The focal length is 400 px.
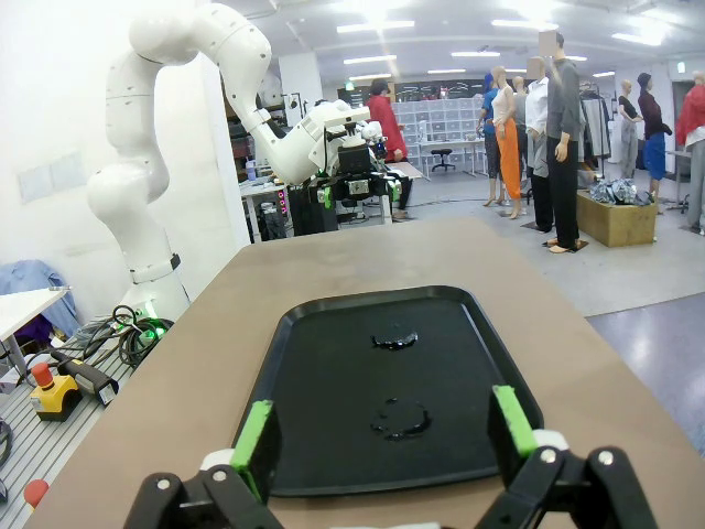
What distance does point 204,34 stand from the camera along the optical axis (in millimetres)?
617

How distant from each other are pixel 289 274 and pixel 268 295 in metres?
0.10

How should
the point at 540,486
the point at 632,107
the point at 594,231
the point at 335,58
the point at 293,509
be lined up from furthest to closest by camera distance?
the point at 335,58 → the point at 632,107 → the point at 594,231 → the point at 293,509 → the point at 540,486

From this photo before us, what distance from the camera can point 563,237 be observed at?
2.91 metres

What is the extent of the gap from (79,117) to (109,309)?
3.734 ft

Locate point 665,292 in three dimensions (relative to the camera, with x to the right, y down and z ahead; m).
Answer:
(2.104, 0.101, 2.045)

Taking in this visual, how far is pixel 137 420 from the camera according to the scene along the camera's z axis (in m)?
0.38

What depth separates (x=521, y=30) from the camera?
4.42 metres

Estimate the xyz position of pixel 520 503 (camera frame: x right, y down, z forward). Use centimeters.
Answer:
(3.9, 5.1, 7.4)

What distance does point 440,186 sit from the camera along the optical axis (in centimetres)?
545.0

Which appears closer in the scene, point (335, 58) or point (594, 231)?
point (594, 231)

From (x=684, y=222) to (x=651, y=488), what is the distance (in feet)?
14.55

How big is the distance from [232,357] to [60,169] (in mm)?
2115

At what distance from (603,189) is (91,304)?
403.1 cm

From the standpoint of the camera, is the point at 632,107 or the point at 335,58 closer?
the point at 632,107

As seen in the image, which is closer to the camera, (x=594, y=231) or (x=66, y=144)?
(x=66, y=144)

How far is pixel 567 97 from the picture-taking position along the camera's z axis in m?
2.38

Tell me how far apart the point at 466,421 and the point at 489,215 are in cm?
420.5

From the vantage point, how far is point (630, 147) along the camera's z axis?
4.00 metres

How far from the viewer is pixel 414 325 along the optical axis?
1.567 feet

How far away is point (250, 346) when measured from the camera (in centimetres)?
49.9

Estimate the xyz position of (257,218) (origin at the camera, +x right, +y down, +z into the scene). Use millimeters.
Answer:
(-832, -550, 3689)

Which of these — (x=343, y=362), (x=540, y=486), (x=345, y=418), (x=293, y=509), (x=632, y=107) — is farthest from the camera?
(x=632, y=107)
